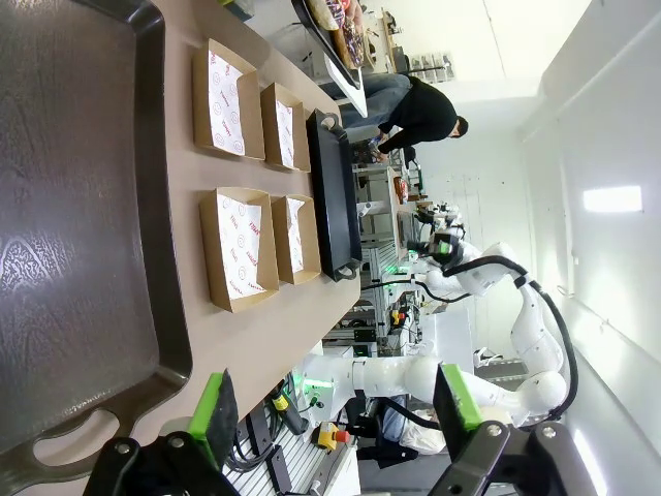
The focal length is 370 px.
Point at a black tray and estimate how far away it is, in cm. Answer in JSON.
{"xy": [343, 242], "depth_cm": 95.3}
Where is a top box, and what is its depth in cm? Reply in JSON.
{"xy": [225, 82], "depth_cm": 47.2}
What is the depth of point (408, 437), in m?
2.745
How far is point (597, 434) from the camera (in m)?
2.677
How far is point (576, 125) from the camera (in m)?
3.105
